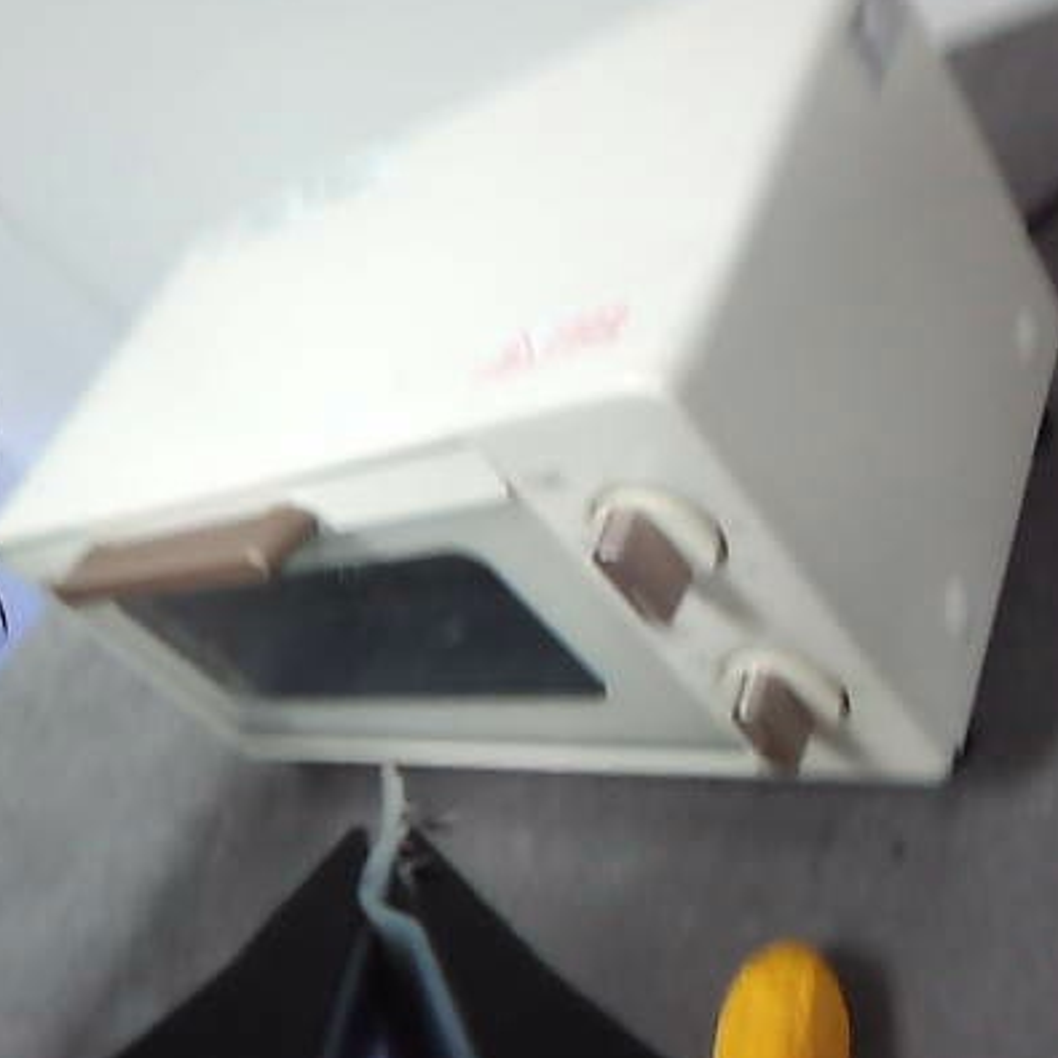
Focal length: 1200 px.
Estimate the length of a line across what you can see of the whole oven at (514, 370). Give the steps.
Real span ≈ 39.3 cm
Edge pixels: (113, 357), (1048, 388)
Span in pixels = √((1048 − 113)² + (388 − 357)²) = 936 px
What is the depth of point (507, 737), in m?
0.477
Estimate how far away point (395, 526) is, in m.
0.372
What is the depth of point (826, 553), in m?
0.315
